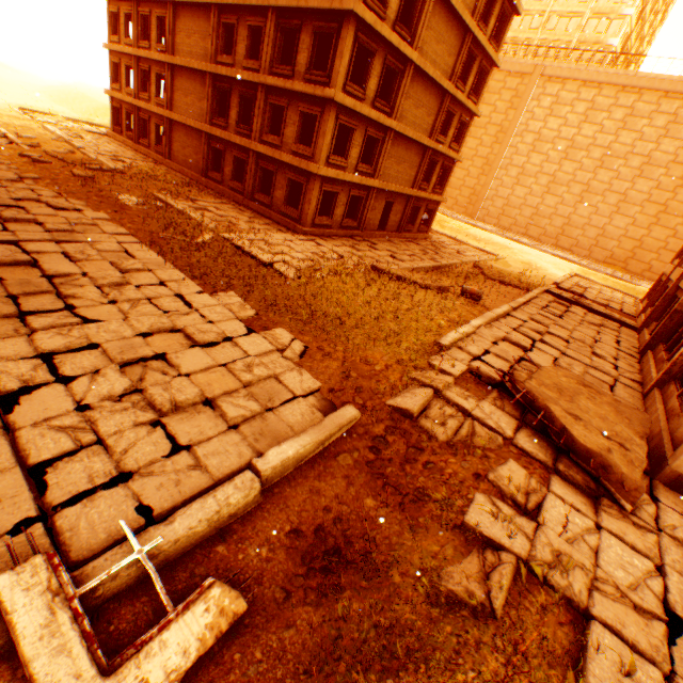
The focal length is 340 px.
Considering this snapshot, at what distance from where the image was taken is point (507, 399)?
8156 millimetres

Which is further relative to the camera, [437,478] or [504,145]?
[504,145]

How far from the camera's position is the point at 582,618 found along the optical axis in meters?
4.12

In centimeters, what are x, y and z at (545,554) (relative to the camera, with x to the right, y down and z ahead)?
(275, 287, 460)

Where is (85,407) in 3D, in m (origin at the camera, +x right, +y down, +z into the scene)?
(-4.14, 1.06, 5.54)

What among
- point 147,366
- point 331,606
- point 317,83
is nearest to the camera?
point 331,606

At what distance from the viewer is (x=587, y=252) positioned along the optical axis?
4262cm

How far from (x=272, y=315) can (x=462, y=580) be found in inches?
310

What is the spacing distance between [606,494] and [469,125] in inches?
1093

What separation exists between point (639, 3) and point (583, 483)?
222 ft

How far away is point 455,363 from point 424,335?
4.06 feet

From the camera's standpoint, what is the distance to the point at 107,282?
898 cm

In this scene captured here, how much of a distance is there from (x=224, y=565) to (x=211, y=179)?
79.0 feet

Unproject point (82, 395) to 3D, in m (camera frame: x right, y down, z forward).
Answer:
(-4.36, 0.91, 5.75)

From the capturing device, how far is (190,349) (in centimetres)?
752

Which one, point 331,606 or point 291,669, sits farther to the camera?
point 331,606

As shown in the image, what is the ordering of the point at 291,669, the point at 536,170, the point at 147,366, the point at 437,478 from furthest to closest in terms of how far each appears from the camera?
the point at 536,170 > the point at 147,366 > the point at 437,478 > the point at 291,669

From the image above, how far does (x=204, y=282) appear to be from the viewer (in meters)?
10.9

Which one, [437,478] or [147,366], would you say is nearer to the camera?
[437,478]

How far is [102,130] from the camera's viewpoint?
31.5m

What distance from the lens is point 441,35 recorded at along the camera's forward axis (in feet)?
61.9

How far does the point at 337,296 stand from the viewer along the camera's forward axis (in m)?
11.3

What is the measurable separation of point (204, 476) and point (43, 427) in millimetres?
2478
